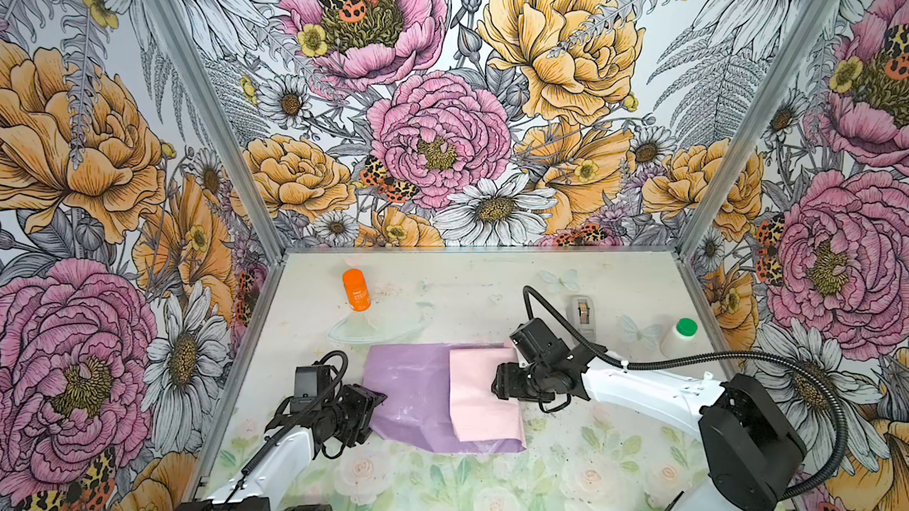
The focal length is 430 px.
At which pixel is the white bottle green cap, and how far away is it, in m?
(686, 328), 0.943 m
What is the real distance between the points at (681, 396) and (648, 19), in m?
0.74
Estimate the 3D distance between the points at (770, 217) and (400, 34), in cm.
88.2
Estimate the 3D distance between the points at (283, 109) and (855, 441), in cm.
129.4
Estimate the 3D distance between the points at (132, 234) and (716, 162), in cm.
126.9
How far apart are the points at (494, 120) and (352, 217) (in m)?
0.48
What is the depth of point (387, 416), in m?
0.89
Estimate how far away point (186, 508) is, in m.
0.43
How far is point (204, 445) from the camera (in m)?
0.93
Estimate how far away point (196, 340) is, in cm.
91.3
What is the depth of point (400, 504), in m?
0.81
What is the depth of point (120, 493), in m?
0.70
